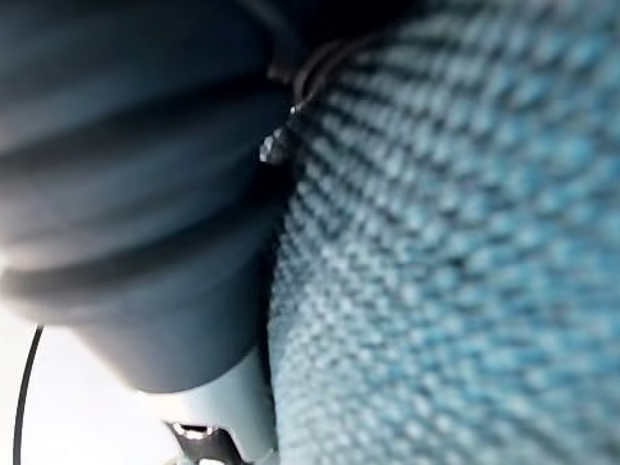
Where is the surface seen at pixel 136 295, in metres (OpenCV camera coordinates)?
(-0.020, 0.007, 0.045)

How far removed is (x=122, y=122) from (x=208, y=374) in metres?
0.039

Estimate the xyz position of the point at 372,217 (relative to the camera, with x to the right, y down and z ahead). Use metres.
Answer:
(0.006, -0.002, 0.040)

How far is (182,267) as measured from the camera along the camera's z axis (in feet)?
0.151

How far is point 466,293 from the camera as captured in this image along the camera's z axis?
3.2 centimetres

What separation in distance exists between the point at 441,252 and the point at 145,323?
3.7 cm

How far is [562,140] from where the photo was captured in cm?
2.2

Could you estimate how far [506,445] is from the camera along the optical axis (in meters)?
0.029

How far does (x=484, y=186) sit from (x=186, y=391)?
0.053 m

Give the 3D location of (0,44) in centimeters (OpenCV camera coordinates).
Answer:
(-2.5, -1.5, 3.2)

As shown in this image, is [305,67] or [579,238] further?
[305,67]

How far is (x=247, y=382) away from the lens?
6.4 centimetres

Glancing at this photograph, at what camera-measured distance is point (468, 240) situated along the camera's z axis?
3.2 cm

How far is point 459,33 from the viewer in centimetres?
3.3

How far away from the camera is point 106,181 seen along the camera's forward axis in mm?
38

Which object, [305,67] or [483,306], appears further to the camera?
[305,67]

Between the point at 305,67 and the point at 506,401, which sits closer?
the point at 506,401

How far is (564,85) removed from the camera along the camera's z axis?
0.073 feet

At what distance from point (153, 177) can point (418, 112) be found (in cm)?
2.7
